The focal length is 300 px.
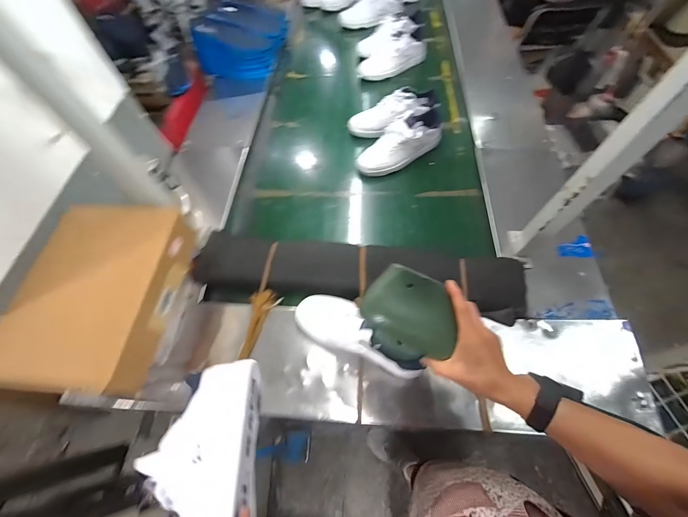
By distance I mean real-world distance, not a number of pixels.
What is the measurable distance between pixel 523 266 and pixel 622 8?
1.736m

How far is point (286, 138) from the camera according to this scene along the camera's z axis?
1.072 m

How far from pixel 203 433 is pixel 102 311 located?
56.0 centimetres

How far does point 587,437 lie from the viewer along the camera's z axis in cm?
35.1

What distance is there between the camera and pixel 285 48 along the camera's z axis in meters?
1.268

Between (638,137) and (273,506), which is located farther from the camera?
(273,506)

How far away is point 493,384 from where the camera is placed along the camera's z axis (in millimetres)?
413

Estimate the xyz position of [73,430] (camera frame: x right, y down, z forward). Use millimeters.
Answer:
(-1166, 742, 1307)

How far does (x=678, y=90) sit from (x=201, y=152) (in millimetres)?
1207

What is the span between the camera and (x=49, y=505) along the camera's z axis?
604 mm

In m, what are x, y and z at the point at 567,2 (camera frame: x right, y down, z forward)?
(1.155, -1.322, 1.567)

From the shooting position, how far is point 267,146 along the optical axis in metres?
1.022

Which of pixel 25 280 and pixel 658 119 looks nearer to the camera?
pixel 658 119

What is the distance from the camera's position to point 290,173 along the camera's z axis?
3.362 feet

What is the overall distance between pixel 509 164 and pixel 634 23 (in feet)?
3.028

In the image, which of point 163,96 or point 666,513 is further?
point 163,96

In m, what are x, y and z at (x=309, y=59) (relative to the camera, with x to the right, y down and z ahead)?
(-0.155, -0.883, 1.350)

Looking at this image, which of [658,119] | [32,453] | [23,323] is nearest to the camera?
[658,119]

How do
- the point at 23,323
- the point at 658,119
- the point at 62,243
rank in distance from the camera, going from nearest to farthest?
the point at 658,119 < the point at 23,323 < the point at 62,243

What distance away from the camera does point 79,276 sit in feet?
2.394

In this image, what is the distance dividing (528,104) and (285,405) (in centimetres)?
117.6

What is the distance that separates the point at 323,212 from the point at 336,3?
1.163m

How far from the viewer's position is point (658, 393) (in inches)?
34.98
